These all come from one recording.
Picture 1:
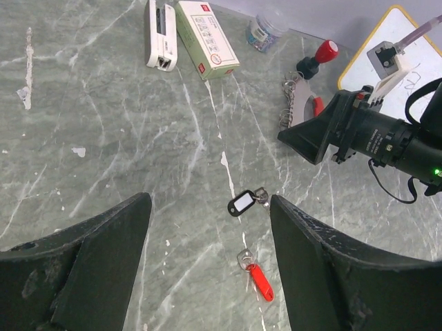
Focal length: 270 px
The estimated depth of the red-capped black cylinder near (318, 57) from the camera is 50.4 cm.
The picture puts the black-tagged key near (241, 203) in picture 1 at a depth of 36.1 cm.
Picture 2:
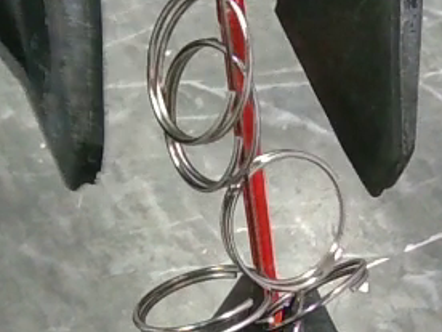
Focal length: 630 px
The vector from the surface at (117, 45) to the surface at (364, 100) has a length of 32.8 cm.
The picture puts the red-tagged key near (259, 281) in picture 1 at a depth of 32.7 cm.
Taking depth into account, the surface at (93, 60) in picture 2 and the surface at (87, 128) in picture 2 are 1.1 cm apart.
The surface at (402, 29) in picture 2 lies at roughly 13.2 cm from the camera.
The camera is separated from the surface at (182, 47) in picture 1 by 40.4 cm.
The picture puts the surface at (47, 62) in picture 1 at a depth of 29.8 cm.
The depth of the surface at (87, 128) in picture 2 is 10.2 cm.
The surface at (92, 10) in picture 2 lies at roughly 10.4 cm from the camera.
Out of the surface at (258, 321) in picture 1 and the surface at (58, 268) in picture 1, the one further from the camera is the surface at (258, 321) in picture 1.
